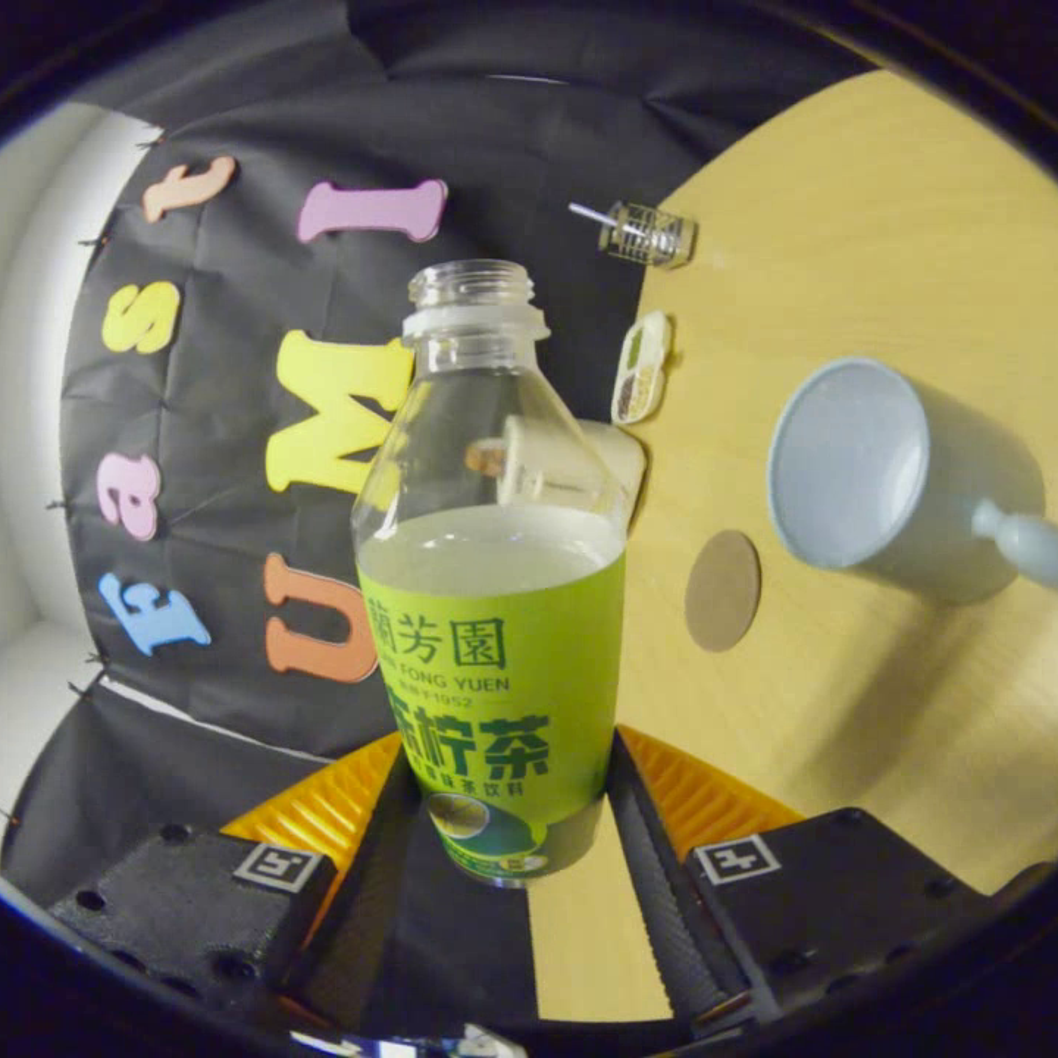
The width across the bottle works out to 6 cm.
